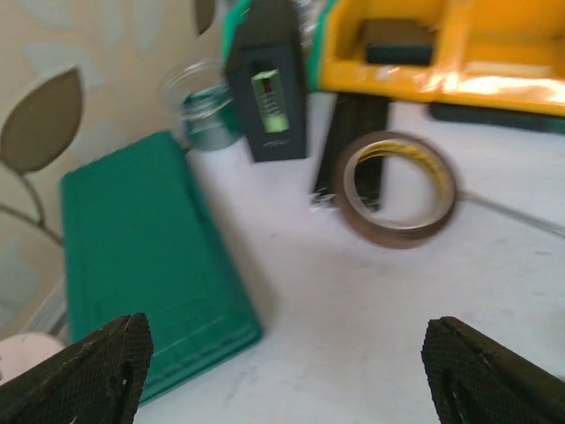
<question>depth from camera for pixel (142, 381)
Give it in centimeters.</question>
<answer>9.1 centimeters</answer>
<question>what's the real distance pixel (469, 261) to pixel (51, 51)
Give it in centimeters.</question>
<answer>38.6 centimeters</answer>
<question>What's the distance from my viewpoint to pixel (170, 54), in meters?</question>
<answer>0.414 meters</answer>
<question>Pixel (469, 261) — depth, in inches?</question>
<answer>9.9 inches</answer>
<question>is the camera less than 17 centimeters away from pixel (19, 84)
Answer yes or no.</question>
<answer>no</answer>
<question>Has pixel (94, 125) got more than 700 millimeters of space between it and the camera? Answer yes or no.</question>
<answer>no</answer>
